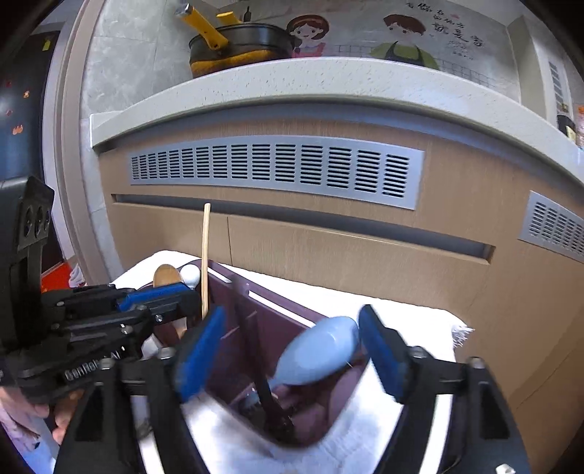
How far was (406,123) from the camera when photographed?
0.220 m

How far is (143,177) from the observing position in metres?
0.407

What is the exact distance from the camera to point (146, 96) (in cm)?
52.8

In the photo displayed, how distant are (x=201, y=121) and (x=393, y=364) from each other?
0.397 m

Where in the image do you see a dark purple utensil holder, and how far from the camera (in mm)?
(263, 328), 175 mm

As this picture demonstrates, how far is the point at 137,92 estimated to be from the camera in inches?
19.28

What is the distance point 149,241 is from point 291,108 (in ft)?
1.506

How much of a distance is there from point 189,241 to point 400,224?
1.270 ft

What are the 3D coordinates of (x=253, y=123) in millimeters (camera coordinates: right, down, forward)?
(-53, -179, 286)

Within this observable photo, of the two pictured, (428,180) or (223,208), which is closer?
(428,180)

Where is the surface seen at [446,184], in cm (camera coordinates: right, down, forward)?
(20.1, -8.2, 23.1)

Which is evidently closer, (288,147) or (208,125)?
(288,147)

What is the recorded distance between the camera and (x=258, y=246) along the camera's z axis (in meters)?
0.376

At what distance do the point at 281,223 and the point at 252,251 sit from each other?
77 millimetres

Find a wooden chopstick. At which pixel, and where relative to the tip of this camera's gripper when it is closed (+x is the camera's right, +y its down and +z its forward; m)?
(205, 255), offset (-0.081, -0.029, 0.073)

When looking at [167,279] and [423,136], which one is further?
[423,136]

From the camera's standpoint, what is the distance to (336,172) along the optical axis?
11.02 inches

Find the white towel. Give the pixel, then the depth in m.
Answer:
[402,310], 0.302 m

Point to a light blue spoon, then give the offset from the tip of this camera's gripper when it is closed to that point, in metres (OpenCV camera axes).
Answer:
(318, 350), offset (0.016, 0.027, -0.001)

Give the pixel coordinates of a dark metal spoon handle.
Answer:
(265, 394)

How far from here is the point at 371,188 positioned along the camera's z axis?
0.272 m

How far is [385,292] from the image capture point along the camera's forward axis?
0.327 m
